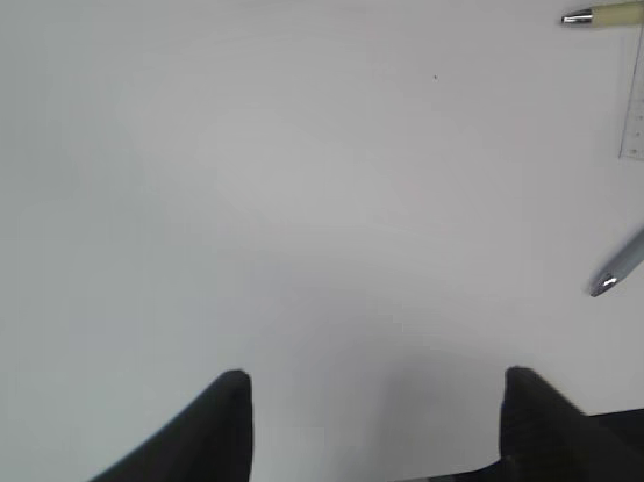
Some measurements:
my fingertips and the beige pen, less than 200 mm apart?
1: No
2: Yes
1: No
